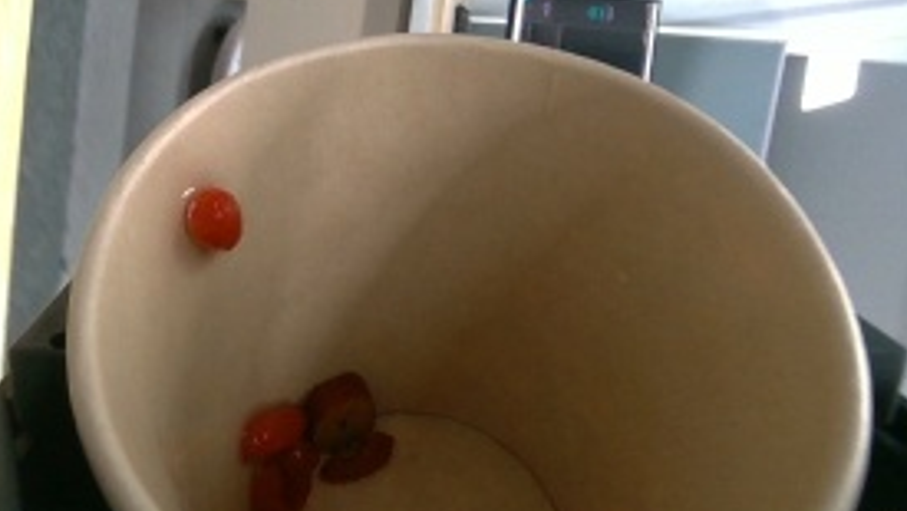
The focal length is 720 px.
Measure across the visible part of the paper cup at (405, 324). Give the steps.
Physical size: about 7.5 cm
Edge pixels: (67, 324), (852, 324)
Apparent size = 852 - 67 = 785 px
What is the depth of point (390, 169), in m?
0.111
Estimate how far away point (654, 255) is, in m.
0.095
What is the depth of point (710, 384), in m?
0.086
